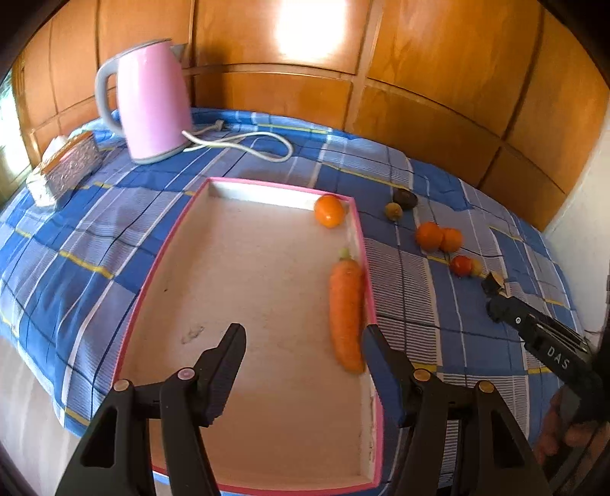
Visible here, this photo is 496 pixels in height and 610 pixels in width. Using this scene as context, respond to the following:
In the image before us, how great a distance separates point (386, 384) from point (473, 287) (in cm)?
27.9

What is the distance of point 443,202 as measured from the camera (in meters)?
0.382

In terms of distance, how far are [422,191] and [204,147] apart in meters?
0.427

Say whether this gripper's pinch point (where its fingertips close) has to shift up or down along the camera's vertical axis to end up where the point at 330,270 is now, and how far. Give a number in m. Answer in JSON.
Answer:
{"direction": "up", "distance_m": 0.030}

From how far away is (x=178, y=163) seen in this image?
1.130ft

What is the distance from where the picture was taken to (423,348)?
19.8cm

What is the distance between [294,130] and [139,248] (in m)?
0.408

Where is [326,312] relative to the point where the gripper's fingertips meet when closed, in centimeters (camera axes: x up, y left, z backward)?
(-0.7, -2.1, -7.8)

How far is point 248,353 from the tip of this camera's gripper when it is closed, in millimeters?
71

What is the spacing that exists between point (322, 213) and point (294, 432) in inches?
8.82

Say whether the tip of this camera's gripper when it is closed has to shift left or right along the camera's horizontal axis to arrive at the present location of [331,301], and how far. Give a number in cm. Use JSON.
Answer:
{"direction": "right", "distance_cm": 2.5}

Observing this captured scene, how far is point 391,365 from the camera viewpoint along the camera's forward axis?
3.13 inches

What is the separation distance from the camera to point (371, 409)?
0.472 ft

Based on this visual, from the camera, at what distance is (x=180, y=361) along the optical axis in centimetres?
15.8

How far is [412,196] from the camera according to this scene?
33.6 cm

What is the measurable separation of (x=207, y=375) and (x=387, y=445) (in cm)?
16.2

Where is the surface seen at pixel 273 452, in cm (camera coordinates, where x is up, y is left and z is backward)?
(-13.5, 2.2, -12.9)

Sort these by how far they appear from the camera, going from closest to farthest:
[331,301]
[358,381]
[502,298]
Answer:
[358,381]
[331,301]
[502,298]

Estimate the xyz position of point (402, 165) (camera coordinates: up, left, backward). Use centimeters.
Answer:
(19.9, -19.7, -40.5)

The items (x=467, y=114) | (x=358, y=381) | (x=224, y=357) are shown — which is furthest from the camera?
(x=467, y=114)

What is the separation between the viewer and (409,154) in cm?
47.2

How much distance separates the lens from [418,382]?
2.70 inches

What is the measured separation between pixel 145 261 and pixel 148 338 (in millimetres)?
96

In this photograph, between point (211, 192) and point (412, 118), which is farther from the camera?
point (412, 118)

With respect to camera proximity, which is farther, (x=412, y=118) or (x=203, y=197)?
(x=412, y=118)

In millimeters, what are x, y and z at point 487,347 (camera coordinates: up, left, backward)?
(-97, -222, -204)

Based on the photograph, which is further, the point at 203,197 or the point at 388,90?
the point at 388,90
